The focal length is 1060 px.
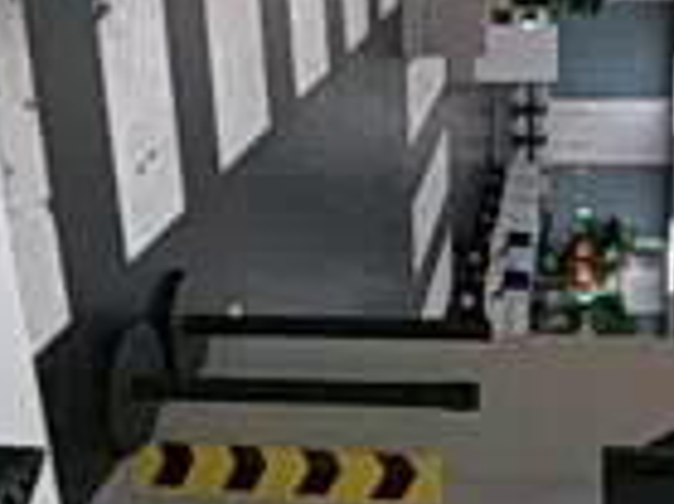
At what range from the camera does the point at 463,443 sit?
2.738 m

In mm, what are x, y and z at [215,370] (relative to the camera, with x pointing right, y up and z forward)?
(-366, -363, 3342)

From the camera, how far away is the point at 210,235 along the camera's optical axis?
330.6 cm

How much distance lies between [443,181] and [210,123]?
5634 millimetres

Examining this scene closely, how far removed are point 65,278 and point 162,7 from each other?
2.832 ft

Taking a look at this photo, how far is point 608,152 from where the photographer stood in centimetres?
1473.3

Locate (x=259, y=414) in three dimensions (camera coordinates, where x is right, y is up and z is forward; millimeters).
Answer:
(-200, -431, 2894)

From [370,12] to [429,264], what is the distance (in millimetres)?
2775

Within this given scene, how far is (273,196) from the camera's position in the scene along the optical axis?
3947 mm

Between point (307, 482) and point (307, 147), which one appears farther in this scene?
point (307, 147)

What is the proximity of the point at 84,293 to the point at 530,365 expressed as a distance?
1308 millimetres

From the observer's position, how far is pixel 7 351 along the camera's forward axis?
71.6 cm

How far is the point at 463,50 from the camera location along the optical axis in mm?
6809

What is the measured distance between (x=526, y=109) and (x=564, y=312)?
4751mm

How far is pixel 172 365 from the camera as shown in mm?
3029

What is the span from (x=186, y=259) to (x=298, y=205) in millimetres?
1226

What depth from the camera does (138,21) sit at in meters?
2.733

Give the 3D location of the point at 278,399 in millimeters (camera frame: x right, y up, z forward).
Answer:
(-132, -352, 2587)

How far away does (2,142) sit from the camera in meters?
2.135
